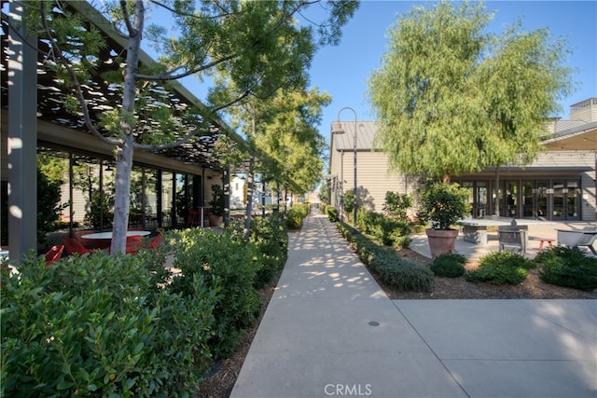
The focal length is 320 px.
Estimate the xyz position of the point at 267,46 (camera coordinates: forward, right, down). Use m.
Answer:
(3.25, -0.32, -1.56)

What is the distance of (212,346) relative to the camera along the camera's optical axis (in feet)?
10.2

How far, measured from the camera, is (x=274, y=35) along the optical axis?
3.25 metres

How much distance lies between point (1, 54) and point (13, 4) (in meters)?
2.13

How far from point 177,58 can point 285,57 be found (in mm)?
1132

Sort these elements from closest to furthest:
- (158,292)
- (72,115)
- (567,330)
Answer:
(158,292), (567,330), (72,115)

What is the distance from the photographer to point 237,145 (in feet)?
19.9

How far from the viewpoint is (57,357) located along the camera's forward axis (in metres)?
1.28

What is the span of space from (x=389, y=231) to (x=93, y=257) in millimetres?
9379

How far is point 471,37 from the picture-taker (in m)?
13.5

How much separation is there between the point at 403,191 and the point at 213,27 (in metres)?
19.5

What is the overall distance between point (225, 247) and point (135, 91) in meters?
1.82

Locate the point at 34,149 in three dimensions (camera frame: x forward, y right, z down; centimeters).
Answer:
(312, -259, -49)

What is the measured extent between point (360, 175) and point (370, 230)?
898 cm

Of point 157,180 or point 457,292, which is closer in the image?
point 457,292

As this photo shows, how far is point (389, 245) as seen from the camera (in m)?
10.6

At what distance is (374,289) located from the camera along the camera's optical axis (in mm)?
5625

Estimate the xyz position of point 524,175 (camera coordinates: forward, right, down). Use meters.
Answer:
(21.91, 15.58, -1.61)

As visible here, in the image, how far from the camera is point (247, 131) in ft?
24.1

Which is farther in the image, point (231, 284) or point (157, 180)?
point (157, 180)

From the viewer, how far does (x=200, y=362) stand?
2.48 m

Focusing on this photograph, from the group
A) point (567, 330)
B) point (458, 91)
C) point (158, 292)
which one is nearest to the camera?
point (158, 292)

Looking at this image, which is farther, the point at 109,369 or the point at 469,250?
the point at 469,250
